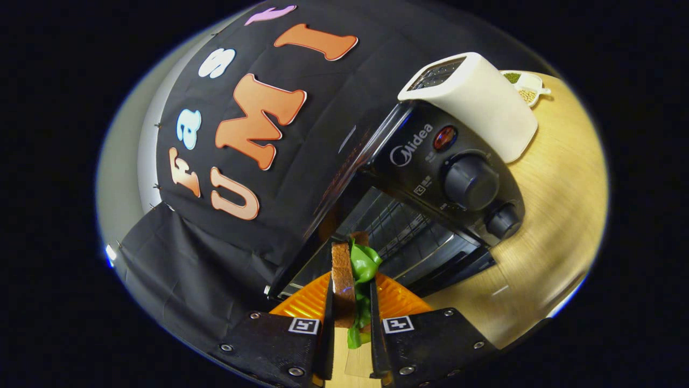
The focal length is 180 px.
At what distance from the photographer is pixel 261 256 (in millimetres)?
927

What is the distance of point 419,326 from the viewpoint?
0.178ft

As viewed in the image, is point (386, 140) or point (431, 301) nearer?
point (386, 140)

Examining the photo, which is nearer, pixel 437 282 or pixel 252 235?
pixel 437 282

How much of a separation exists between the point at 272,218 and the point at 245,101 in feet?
1.93

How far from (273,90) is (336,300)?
2.103 feet

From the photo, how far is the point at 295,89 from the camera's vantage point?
43.2 centimetres

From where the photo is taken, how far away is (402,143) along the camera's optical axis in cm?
8.6

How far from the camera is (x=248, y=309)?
0.67 metres

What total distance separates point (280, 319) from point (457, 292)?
7.99 inches

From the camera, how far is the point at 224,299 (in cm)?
62.3

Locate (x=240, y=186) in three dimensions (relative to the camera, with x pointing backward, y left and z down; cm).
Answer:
(-65.8, 47.7, -7.4)

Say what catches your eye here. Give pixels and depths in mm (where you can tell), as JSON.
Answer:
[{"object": "small white dish", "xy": [527, 86]}, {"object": "toaster oven", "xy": [430, 194], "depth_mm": 103}, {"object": "large knob", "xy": [470, 180], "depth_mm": 80}, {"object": "wire rack", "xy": [395, 229]}, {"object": "red indicator lamp", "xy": [444, 137], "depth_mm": 81}, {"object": "smaller knob", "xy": [503, 220]}]

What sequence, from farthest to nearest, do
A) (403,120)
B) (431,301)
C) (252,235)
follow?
(252,235), (431,301), (403,120)

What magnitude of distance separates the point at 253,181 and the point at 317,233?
0.64 m

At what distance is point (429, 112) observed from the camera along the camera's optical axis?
0.07 metres

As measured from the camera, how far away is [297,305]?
0.273 feet

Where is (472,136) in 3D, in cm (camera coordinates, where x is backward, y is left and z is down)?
(-7.7, -7.1, -4.3)
